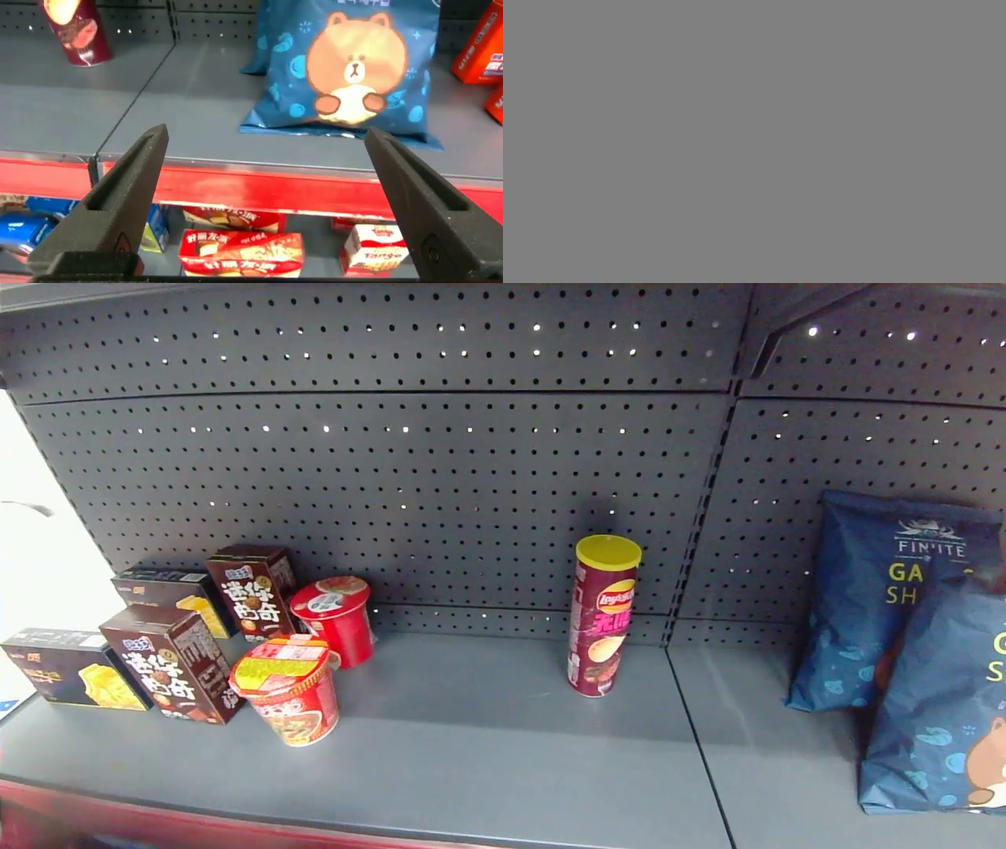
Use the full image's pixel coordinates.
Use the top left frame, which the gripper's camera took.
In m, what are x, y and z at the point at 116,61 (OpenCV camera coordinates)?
(-0.220, -0.129, 0.420)

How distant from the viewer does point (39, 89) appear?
0.360 meters

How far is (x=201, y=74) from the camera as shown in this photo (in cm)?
38.9

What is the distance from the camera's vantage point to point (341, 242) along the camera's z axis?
2.020 feet

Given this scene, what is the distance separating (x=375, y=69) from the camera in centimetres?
23.2

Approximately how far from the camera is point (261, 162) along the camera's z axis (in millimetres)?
258

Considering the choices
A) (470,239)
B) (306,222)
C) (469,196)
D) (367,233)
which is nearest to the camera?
(470,239)

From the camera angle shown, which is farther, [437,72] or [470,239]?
[437,72]

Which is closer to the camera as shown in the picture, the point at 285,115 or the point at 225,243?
the point at 285,115

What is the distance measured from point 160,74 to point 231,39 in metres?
0.148

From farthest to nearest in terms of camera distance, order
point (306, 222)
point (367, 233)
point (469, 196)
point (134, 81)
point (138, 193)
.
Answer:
point (306, 222)
point (367, 233)
point (134, 81)
point (469, 196)
point (138, 193)

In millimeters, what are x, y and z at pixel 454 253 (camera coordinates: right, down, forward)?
(55, 31, 70)

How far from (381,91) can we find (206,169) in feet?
0.597

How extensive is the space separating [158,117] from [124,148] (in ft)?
0.193

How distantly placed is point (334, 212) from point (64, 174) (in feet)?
0.920

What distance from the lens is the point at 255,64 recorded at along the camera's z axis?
14.45 inches

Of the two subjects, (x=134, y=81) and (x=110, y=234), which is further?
(x=134, y=81)

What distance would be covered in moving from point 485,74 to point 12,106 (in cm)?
63.6

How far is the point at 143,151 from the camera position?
10.0 cm

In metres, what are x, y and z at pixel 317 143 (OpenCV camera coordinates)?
(0.073, 0.003, 0.279)

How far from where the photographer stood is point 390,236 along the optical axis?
49.3 cm

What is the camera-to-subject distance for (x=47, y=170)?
265 mm

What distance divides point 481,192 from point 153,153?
29.3 cm
